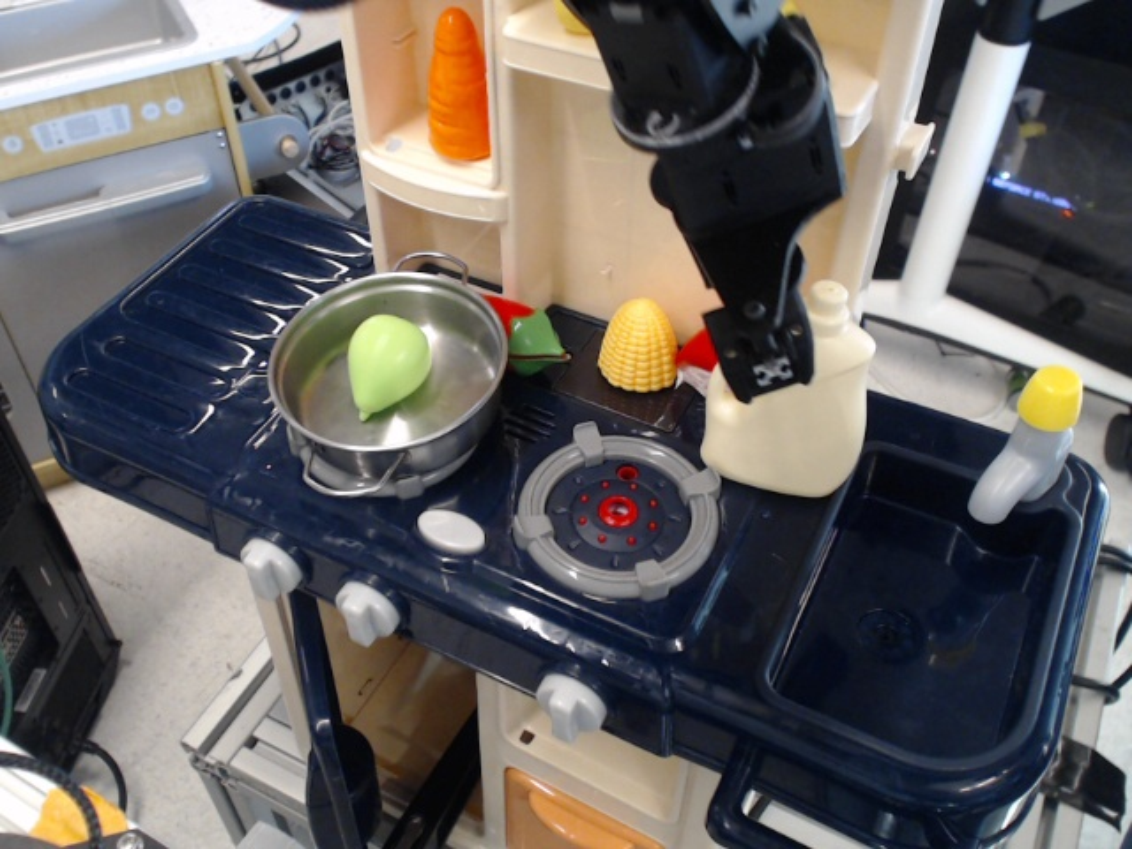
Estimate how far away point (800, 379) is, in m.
0.349
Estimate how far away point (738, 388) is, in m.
0.334
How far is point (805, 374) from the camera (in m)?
0.335
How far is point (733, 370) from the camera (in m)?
0.322
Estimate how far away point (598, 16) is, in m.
0.256
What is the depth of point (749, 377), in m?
0.343
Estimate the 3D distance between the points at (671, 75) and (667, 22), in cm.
1.8
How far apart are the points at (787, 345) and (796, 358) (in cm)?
0.8
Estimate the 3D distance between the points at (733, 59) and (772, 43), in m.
0.017
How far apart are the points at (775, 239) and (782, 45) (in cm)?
5.2
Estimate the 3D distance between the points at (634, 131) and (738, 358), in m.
0.076
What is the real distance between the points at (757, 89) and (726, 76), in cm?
1.0
